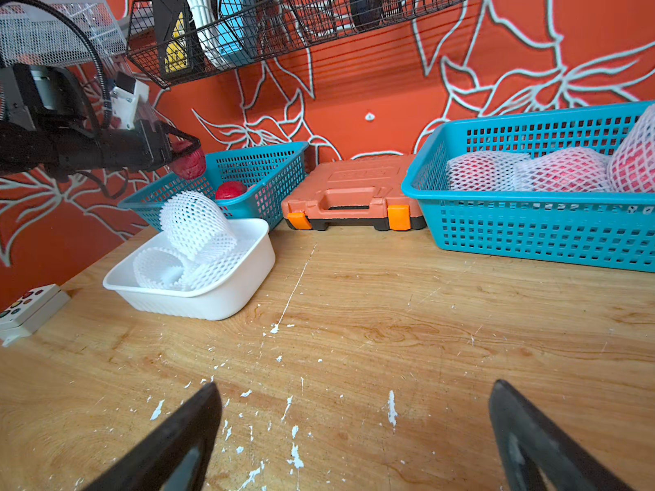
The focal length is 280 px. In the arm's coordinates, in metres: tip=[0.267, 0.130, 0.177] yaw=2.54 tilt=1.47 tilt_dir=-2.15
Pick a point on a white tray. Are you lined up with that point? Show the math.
White tray: pixel (245, 298)
Going straight down, the gripper lands: below the picture
Error right in the picture ≈ -0.194 m
Error up in the picture ≈ 0.235 m
Picture right, in the arm's axes = (cos(yaw), sin(yaw)) = (cos(2.54), sin(2.54)) = (-0.824, 0.566)
Picture up, in the arm's axes = (-sin(yaw), cos(yaw)) = (-0.566, -0.824)
Move = error right · picture right + error up · picture up = -0.194 · (-0.824, 0.566) + 0.235 · (-0.566, -0.824) = (0.027, -0.303) m
Goal = tip + move = (0.267, 0.130) + (0.027, -0.303) = (0.294, -0.173) m
Length of the move = √(0.027² + (-0.303)²) = 0.304 m
Lined up (within 0.02 m)? 0.304 ≥ 0.02, so no
